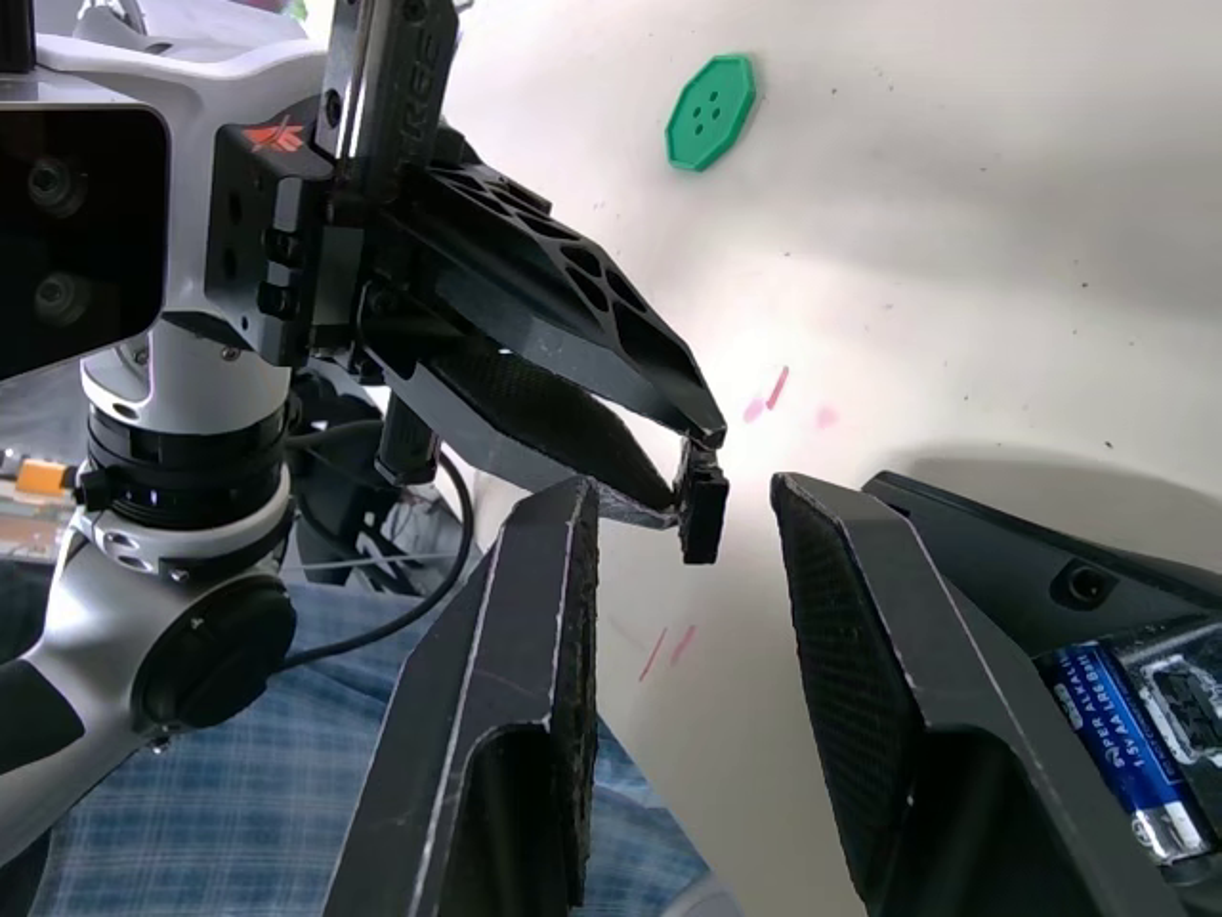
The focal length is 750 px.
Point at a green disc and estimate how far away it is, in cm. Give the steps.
Position in the image: (711, 113)
Edge pixels: (683, 169), (740, 54)
Apparent size = √((740 - 683)² + (169 - 54)²) = 128 px
Real size ≈ 4.7 cm
Depth = focal length × real size / apparent size = 750 × 4.7 / 128 = 27.5 cm
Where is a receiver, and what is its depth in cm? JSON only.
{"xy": [701, 512], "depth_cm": 10.7}
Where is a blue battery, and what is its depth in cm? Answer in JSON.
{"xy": [1127, 734], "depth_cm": 12.8}
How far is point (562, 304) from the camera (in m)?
0.111
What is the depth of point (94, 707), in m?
0.261
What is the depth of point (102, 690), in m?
0.260
